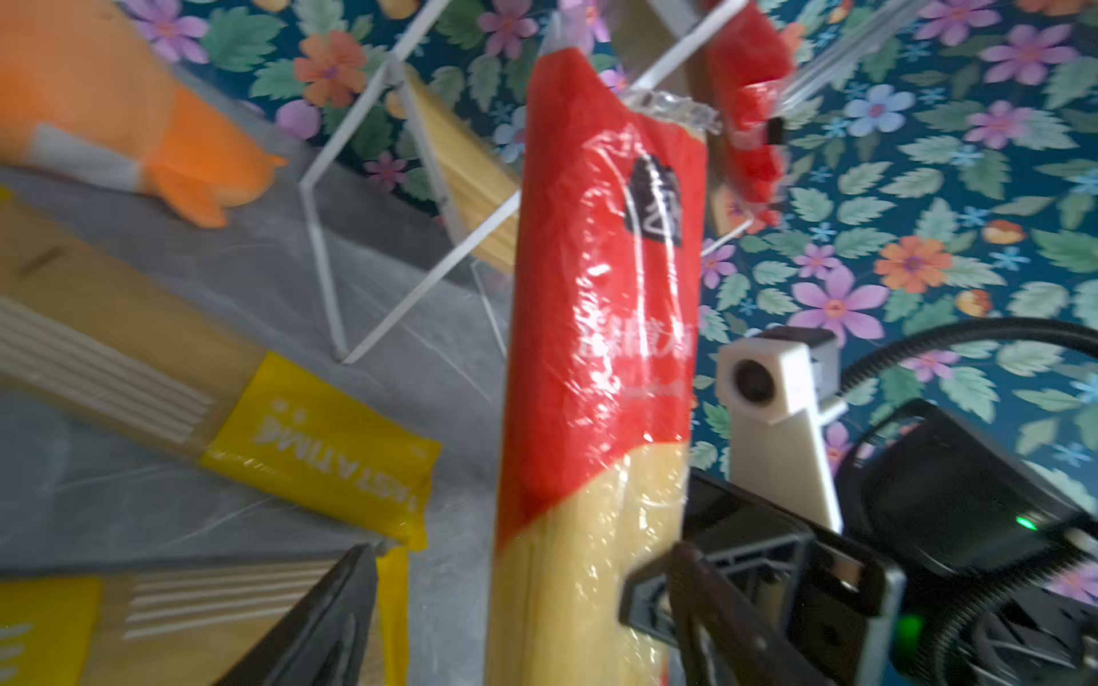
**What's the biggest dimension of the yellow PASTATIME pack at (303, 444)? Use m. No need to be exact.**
It measures roughly 0.15 m.

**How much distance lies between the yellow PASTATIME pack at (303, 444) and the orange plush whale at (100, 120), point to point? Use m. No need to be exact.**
Just about 0.19 m.

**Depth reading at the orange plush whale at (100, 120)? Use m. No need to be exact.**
Somewhere near 0.20 m.

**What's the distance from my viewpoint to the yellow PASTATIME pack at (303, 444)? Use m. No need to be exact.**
0.25 m or so.

